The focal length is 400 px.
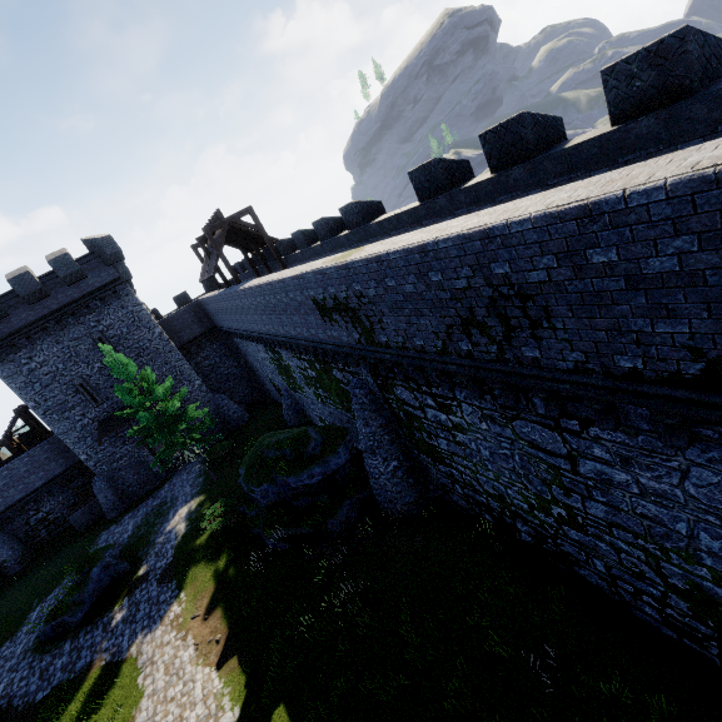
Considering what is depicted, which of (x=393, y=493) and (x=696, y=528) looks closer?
(x=696, y=528)

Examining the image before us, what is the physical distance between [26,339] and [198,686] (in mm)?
24966

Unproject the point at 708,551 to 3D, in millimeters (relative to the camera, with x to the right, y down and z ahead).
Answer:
(5867, 3206, 6489)

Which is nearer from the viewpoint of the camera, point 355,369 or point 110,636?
point 355,369

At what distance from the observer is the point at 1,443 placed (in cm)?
3047

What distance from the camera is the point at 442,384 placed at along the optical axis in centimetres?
1004

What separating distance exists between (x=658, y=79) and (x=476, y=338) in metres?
5.13

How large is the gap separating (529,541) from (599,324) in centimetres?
913

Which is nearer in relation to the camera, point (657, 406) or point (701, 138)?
point (657, 406)

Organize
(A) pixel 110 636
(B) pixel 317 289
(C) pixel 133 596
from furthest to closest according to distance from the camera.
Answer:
1. (C) pixel 133 596
2. (A) pixel 110 636
3. (B) pixel 317 289

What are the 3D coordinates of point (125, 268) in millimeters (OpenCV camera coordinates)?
(-16879, -6624, 29504)

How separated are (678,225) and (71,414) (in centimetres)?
3487

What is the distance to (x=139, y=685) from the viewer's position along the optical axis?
15.0 meters

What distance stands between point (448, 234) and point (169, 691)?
17.7 m

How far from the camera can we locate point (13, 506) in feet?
99.7

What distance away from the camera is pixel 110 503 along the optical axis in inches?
1179

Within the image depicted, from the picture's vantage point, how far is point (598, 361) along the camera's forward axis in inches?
214

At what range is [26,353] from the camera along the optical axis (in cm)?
2747

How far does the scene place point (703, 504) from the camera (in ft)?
19.8

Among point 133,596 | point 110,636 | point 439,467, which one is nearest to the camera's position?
point 439,467

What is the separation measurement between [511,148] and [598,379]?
6422mm

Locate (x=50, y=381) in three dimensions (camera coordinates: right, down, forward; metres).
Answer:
(-21.43, 1.42, 28.21)

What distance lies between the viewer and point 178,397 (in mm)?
24750
